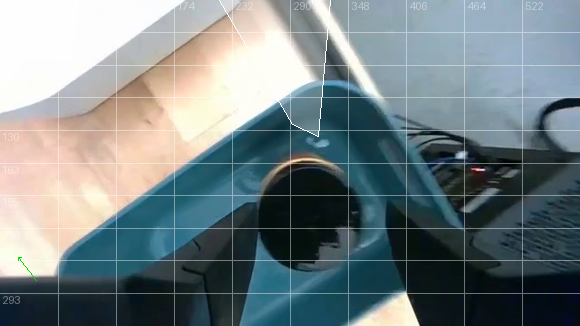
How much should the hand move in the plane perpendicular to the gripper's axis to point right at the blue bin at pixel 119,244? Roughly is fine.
5 inches to the left / 2 inches down.
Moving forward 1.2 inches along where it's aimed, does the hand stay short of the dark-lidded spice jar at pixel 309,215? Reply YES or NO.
NO.
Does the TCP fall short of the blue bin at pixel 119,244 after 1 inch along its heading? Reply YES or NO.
YES.
